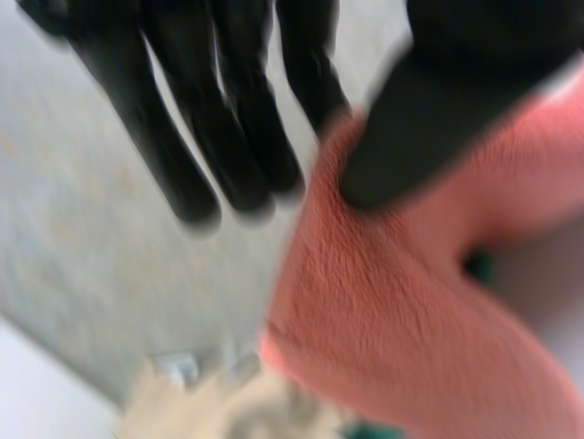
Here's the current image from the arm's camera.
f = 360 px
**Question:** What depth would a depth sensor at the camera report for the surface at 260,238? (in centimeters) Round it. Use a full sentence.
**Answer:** Measured from the camera, the surface at 260,238 is 72 cm away.

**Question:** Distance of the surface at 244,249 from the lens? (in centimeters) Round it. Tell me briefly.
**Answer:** The depth of the surface at 244,249 is 71 cm.

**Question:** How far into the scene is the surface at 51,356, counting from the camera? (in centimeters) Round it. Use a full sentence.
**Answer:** The range from the camera to the surface at 51,356 is 64 cm.

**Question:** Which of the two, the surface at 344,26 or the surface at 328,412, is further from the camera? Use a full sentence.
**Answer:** Between the surface at 344,26 and the surface at 328,412, the greater distance from the camera belongs to the surface at 344,26.

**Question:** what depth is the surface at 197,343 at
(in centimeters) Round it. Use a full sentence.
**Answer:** Seen from the camera, the surface at 197,343 lies at a depth of 70 cm.

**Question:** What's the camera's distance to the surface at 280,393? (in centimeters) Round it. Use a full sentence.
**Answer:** The distance between the lens and the surface at 280,393 is 30 cm.

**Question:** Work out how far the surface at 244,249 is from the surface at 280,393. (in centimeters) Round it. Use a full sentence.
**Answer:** The estimated distance from the surface at 280,393 to the surface at 244,249 is 43 cm.

